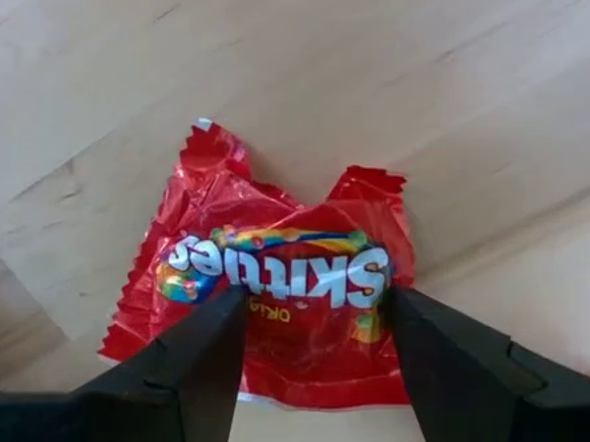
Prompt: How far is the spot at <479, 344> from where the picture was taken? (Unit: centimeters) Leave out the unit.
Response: 7.4

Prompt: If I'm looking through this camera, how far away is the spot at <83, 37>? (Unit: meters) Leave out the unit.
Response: 0.104

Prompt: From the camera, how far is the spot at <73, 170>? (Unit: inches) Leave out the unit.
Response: 4.5

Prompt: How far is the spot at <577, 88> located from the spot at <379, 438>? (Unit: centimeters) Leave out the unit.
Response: 11.7

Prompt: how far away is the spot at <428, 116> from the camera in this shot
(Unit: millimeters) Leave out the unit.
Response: 110

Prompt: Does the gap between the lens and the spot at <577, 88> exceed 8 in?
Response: No.

